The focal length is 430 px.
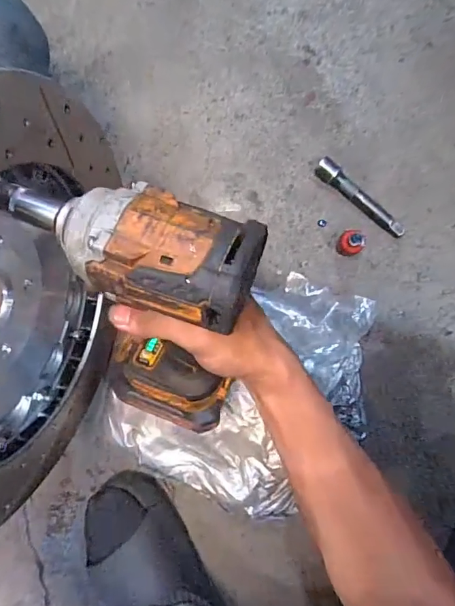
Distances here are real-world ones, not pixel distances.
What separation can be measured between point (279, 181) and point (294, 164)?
26 mm

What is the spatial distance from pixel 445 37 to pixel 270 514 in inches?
21.95

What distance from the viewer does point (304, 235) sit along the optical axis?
515 millimetres

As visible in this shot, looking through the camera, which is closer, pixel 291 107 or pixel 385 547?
pixel 385 547

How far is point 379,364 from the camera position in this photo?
0.521 metres

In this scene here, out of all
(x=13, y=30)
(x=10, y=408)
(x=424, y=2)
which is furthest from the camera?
(x=424, y=2)

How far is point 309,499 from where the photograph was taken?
32.3cm

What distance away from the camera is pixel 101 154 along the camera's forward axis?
416mm

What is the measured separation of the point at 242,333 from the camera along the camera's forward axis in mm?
293

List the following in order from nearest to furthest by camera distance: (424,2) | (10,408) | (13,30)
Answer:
(13,30), (10,408), (424,2)

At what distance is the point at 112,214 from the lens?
0.802ft

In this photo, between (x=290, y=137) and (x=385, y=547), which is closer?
(x=385, y=547)

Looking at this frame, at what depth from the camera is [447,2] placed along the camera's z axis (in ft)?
1.558

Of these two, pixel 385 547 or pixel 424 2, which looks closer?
pixel 385 547

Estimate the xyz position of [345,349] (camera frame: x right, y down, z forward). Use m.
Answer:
(0.132, 0.052, 0.486)

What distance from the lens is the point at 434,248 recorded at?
48.7 cm

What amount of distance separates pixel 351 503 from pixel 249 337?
139 millimetres

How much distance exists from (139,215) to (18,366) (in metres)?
0.266

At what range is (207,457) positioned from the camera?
1.579 feet

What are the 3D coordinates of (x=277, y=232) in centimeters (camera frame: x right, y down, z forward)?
(6.0, -8.5, 51.7)

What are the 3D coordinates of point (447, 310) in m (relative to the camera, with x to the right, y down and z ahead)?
(0.247, 0.008, 0.490)

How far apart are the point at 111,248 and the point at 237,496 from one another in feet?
1.123

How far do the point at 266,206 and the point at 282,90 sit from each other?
0.456 ft
